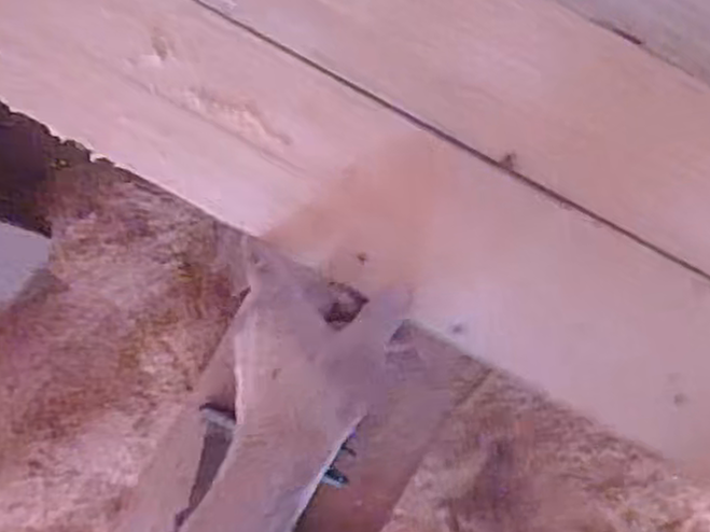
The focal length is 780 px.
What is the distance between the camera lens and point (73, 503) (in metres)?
1.174

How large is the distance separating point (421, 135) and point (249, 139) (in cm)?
10.4

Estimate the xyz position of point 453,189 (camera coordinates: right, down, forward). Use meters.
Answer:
(0.063, -0.047, 0.482)

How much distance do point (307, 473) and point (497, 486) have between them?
862 mm

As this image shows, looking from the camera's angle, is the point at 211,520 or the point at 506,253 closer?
the point at 211,520

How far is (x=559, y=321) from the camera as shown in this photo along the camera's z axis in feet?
1.591

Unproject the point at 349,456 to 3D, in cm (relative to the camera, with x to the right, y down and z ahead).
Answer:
(0.0, 11.9, 49.6)

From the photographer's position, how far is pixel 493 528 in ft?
3.849

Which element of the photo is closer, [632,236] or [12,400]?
[632,236]

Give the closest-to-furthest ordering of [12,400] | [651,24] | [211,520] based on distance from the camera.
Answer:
[211,520] < [651,24] < [12,400]

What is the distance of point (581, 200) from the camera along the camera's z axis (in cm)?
47.9

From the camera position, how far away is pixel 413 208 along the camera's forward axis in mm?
486

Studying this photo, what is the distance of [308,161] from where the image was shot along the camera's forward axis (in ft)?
1.628

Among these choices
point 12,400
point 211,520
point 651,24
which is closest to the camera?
point 211,520

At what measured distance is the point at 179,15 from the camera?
0.508m

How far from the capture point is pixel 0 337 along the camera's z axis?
3.899 ft

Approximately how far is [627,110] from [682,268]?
0.107 meters

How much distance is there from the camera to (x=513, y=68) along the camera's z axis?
487 millimetres

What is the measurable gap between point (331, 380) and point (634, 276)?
0.208 meters

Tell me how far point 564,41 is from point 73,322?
0.871 meters

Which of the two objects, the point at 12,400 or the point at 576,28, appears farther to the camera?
the point at 12,400

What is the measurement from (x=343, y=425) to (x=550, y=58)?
261 millimetres

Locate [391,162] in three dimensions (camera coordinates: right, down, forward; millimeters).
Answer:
(25, -64, 489)
